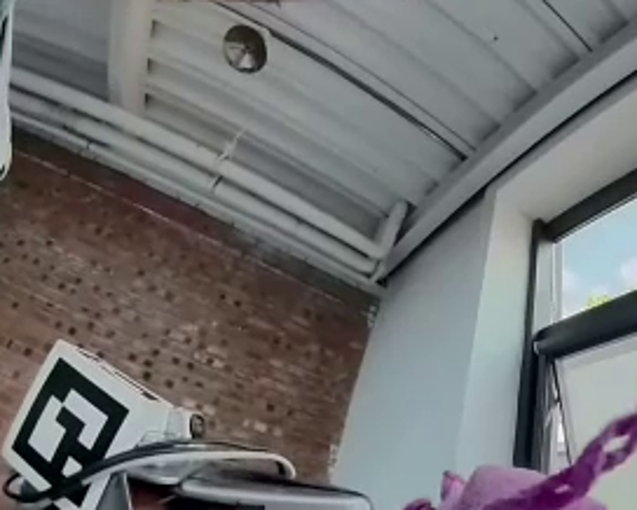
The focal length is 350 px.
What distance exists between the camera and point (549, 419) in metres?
0.886

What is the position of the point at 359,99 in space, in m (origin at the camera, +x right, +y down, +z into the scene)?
(0.162, -0.783, 1.868)

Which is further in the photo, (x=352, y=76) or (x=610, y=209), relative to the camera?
(x=352, y=76)

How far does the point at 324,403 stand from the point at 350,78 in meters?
1.665

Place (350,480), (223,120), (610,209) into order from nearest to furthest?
(610,209), (350,480), (223,120)

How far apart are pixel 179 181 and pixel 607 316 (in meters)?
2.227

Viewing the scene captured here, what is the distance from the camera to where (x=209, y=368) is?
188.8 centimetres

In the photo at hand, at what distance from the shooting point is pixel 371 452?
1.367 m

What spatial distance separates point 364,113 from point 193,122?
1024 millimetres

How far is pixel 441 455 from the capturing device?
0.881 meters

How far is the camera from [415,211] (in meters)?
2.122

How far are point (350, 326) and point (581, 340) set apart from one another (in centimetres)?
147.3

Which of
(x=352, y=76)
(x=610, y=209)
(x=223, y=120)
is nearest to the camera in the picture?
(x=610, y=209)

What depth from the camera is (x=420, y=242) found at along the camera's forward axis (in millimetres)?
2075

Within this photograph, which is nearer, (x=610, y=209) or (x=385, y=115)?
(x=610, y=209)

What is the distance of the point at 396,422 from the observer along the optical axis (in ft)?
4.158

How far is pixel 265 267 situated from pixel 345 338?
62.7 cm

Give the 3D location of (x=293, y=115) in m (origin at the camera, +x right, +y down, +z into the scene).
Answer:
(-0.158, -0.748, 2.083)

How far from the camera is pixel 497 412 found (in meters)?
0.923

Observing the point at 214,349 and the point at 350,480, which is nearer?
the point at 350,480

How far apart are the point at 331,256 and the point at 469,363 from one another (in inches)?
48.72

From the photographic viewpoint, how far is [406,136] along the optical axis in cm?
191.0

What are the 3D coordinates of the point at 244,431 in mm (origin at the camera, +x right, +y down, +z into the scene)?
(-424, 849, 1752)
